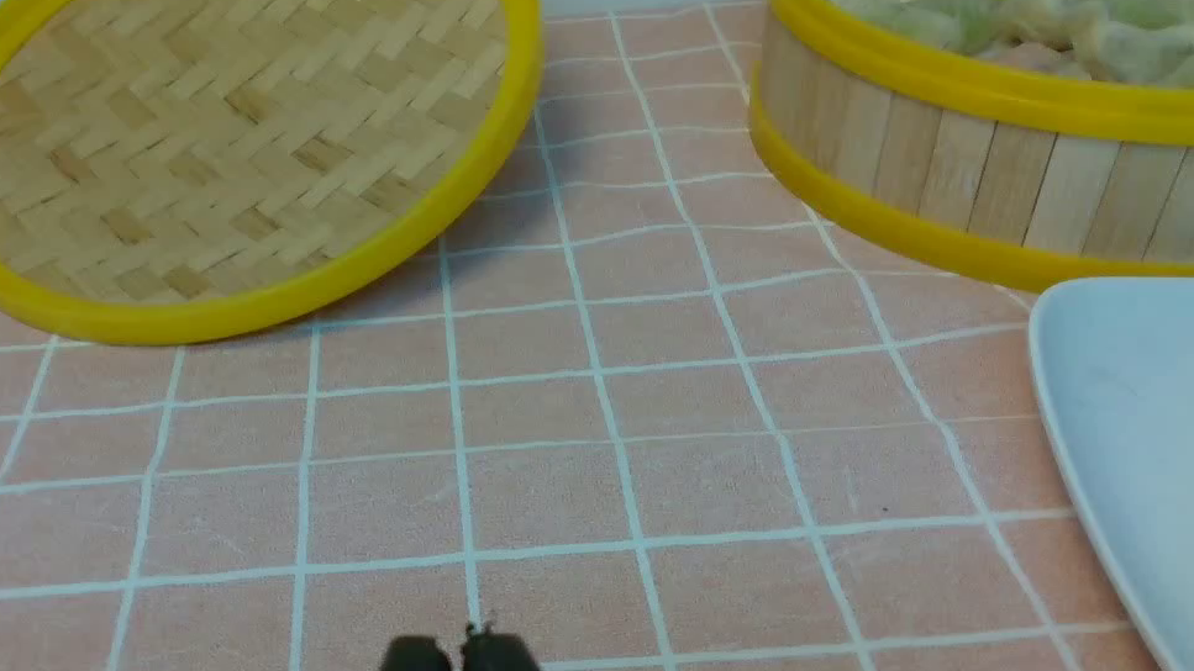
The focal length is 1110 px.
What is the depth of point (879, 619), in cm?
28.5
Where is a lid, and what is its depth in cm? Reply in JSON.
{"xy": [230, 154], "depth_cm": 45.1}
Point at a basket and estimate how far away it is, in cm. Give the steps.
Location: (971, 167)
Edge pixels: (953, 270), (1007, 67)
Apparent size = √((1007 − 953)² + (270 − 67)²) = 210 px
Real size ≈ 7.0 cm
Distance = focal length × real size / apparent size = 1110 × 7.0 / 210 = 37.0 cm
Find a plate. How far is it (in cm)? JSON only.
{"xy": [1129, 450], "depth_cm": 31.1}
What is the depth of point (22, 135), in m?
0.45
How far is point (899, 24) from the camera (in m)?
0.43
